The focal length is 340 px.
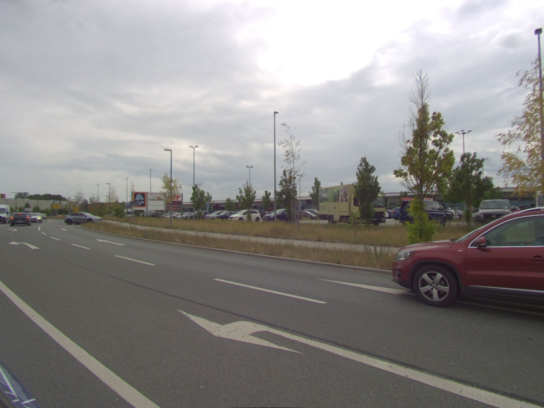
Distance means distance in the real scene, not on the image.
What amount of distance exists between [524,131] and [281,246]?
1046 cm

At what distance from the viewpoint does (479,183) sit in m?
19.4

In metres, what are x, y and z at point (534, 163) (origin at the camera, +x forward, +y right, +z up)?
(12.86, 9.89, 1.50)

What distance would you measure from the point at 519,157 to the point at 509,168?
0.61 metres

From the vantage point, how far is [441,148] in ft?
31.9

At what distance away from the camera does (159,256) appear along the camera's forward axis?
12.1 meters

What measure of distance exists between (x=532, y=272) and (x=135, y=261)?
10.1m

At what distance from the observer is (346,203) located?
91.7 feet

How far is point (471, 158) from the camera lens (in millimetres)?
20187

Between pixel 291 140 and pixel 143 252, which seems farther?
pixel 291 140

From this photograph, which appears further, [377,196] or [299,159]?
[377,196]

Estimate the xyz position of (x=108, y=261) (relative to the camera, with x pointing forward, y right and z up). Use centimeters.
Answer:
(1068, -517, -177)

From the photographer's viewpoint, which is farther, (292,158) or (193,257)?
(292,158)

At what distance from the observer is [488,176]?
759 inches

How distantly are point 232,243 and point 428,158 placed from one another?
8.96 m

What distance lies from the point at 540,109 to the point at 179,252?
15027mm

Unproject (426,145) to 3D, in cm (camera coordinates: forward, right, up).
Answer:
(963, 439, 163)

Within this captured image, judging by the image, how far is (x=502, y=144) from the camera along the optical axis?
13.8 m

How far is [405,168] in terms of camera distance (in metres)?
10.5

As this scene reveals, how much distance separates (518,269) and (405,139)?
19.0 ft

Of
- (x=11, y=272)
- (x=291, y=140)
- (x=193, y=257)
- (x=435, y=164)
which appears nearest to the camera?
(x=11, y=272)

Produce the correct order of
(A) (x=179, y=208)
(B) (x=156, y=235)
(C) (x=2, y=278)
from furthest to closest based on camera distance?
(A) (x=179, y=208) → (B) (x=156, y=235) → (C) (x=2, y=278)

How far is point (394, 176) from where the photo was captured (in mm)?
10230
